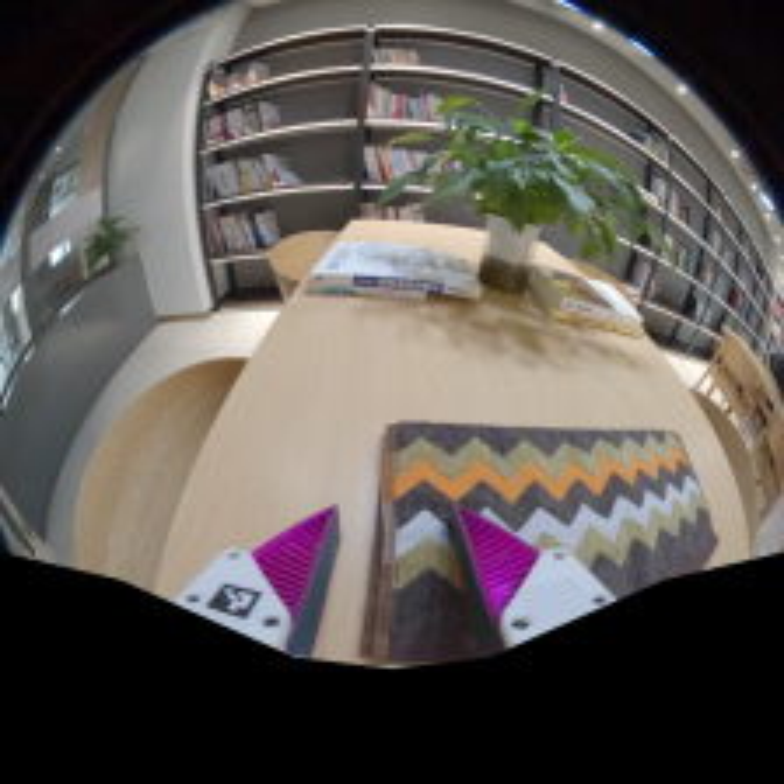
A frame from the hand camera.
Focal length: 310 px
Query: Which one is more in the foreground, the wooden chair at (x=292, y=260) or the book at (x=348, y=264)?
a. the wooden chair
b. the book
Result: b.
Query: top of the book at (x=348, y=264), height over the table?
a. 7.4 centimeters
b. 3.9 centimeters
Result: b.
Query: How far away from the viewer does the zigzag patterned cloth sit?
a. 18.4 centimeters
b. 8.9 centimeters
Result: a.
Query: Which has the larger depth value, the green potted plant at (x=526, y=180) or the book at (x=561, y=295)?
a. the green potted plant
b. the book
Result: b.
